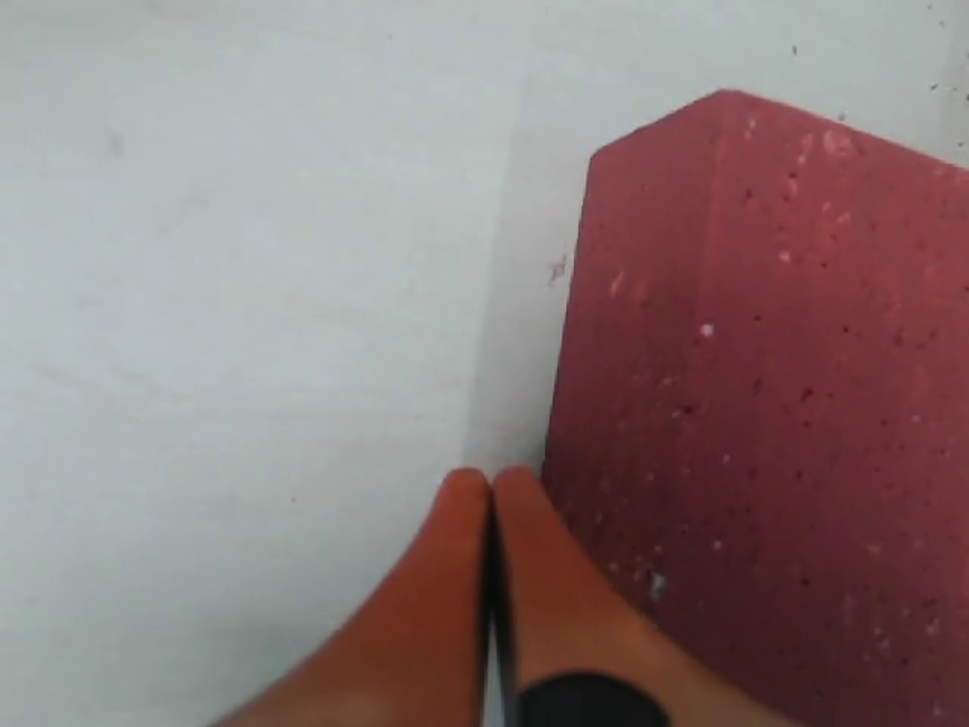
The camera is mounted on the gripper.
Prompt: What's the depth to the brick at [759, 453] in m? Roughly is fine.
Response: 0.14 metres

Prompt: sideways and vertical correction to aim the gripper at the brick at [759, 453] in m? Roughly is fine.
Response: 0.05 metres right, then 0.00 metres up

